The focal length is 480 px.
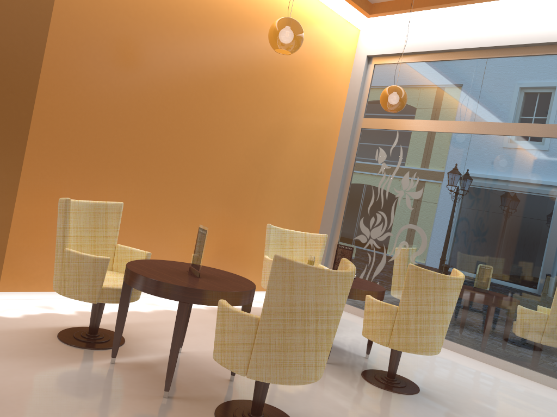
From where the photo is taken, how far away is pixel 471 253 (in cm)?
546

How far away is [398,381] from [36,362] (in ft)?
8.81

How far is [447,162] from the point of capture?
579 centimetres

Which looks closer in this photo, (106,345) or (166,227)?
(106,345)

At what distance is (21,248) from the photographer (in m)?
4.00

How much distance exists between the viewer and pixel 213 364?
3.56 m

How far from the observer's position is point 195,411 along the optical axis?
2770 millimetres

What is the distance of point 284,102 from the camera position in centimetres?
594

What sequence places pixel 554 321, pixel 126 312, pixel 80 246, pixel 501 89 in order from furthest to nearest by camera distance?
pixel 501 89 → pixel 554 321 → pixel 80 246 → pixel 126 312

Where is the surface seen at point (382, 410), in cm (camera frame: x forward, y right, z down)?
(333, 72, 140)

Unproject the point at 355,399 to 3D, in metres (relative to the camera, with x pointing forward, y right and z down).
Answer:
(3.44, 0.55, 1.36)

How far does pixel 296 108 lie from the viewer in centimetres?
612

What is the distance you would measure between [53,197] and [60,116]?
2.28 ft

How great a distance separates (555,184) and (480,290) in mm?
1369

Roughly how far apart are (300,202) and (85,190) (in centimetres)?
295

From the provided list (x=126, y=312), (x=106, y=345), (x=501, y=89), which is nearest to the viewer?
(x=126, y=312)

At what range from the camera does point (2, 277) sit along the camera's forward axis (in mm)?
3932

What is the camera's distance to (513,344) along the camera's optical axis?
5.06 metres

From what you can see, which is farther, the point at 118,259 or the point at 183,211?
the point at 183,211

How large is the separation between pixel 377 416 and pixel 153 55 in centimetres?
366

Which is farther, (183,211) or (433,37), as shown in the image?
(433,37)

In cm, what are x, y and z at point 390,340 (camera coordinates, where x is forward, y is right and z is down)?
(366, 85, 100)

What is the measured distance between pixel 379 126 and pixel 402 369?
3331mm
